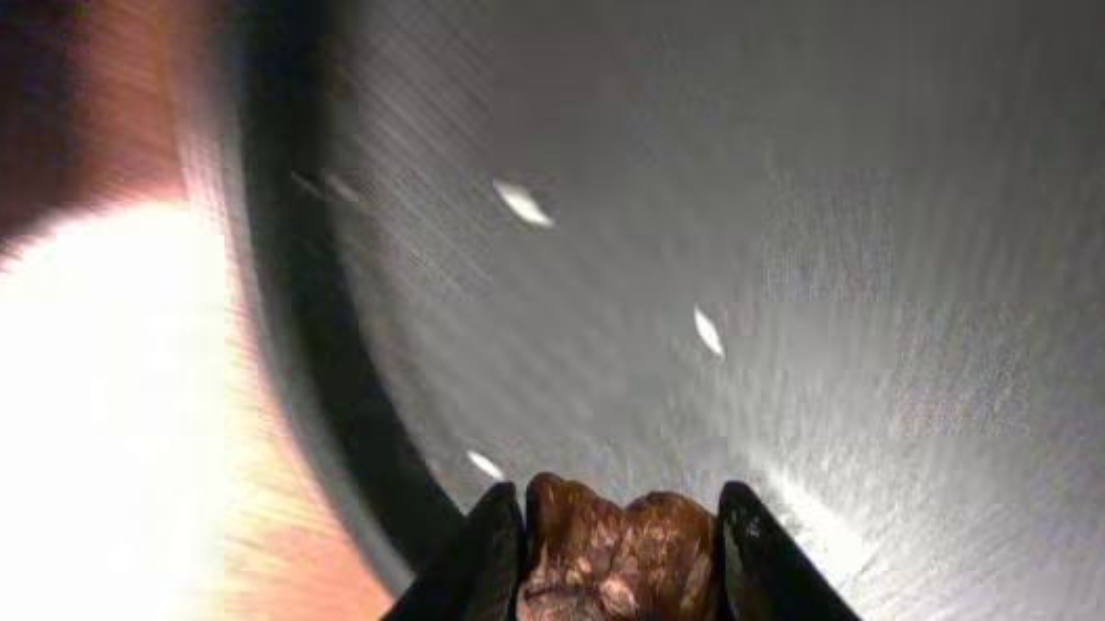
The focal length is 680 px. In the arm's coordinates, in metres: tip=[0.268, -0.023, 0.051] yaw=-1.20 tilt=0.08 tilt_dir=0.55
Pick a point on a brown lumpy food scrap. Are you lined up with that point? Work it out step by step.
Brown lumpy food scrap: at (623, 577)
Going straight down, the gripper lands at: (621, 519)
Error right in the picture: about 0.001 m
Error up in the picture: about 0.004 m
Picture right, in the arm's axes = (cos(yaw), sin(yaw)) = (cos(-1.20), sin(-1.20)) = (0.362, -0.932)
Picture up, in the arm's axes = (-sin(yaw), cos(yaw)) = (0.932, 0.362)
Move = error right * picture right + error up * picture up = 0.001 * (0.362, -0.932) + 0.004 * (0.932, 0.362) = (0.004, 0.001) m
New position = tip + move = (0.268, -0.023) + (0.004, 0.001) = (0.272, -0.022) m
Distance to move = sqrt(0.004^2 + 0.001^2) = 0.004 m
Lined up (within 0.02 m)? 0.004 < 0.02, so yes
